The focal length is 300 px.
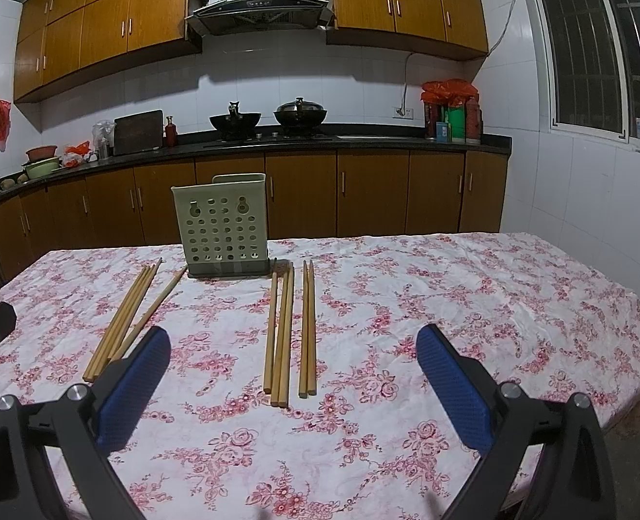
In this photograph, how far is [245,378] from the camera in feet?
0.838

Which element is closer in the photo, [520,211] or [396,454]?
[396,454]

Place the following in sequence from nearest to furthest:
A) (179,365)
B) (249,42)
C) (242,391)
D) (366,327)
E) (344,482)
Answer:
(344,482) < (242,391) < (179,365) < (366,327) < (249,42)

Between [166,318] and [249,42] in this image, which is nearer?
[166,318]

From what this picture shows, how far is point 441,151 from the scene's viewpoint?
1.539m

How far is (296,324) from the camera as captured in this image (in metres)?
0.334

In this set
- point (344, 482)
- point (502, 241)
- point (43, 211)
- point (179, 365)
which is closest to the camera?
point (344, 482)

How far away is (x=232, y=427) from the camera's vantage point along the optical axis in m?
0.203

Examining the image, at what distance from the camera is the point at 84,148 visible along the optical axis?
164.5 cm

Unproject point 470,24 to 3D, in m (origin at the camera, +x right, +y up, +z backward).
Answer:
(1.084, 1.579, -1.362)

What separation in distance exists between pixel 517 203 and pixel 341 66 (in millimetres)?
1500

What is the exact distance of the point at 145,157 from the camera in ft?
4.461

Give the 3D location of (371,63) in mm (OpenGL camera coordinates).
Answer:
(396, 1385, -1773)

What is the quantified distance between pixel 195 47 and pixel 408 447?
2179 mm

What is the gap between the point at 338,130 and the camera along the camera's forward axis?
194.2 centimetres

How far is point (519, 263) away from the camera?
1.573 ft

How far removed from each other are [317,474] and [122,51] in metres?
2.147

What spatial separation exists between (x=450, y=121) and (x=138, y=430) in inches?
88.16

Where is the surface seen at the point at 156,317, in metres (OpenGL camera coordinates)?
(-0.203, -0.075, -0.328)

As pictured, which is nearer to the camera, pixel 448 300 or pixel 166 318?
pixel 166 318

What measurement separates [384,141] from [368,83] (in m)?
0.687

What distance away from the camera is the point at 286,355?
0.282 m

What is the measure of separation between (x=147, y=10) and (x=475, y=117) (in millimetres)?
2318
